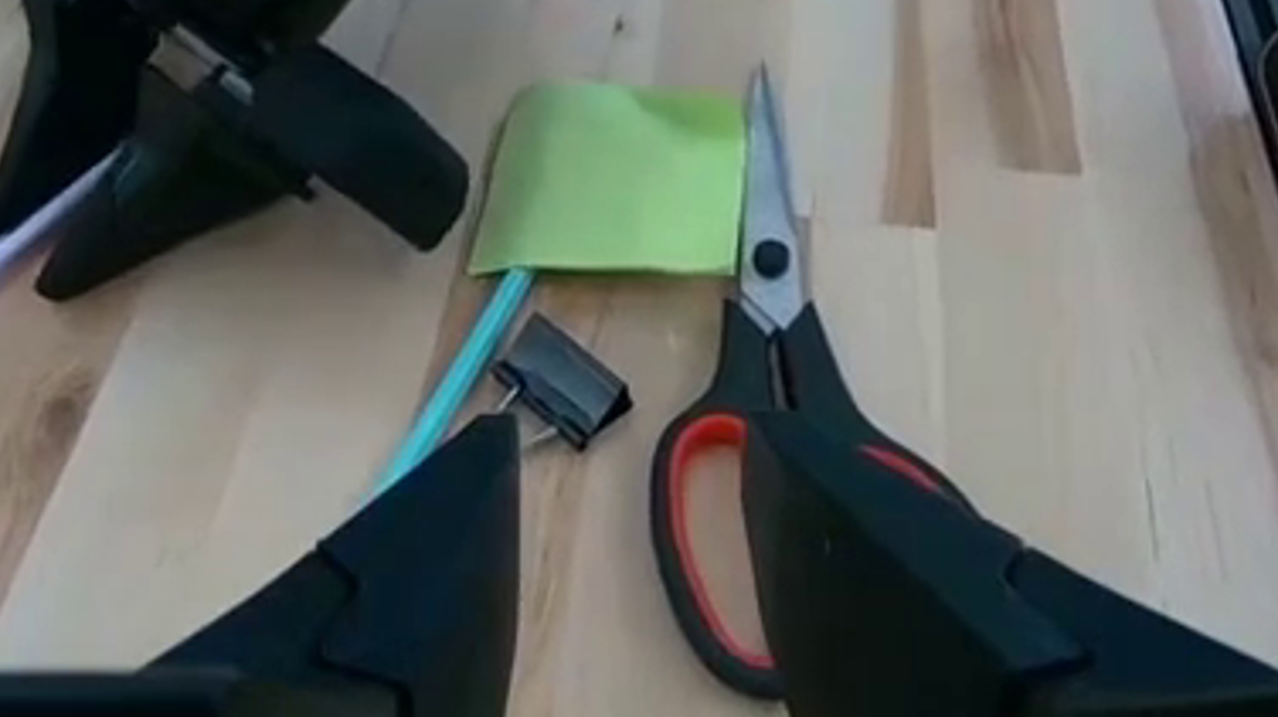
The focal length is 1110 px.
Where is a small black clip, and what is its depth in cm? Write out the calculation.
Location: (572, 392)
Endpoints: (515, 347), (607, 423)
Size in the image = sqrt((607 - 515)**2 + (423 - 347)**2) = 119 px
Physical size ~ 3.2 cm
Distance from the camera = focal length * physical size / size in the image = 1110 * 3.2 / 119 = 29.8 cm
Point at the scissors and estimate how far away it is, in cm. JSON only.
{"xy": [776, 375], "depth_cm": 28.6}
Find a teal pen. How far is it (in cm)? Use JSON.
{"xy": [511, 293], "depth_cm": 30.6}
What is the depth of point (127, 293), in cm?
31.8
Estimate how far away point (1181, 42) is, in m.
0.36
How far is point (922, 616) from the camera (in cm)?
6.7
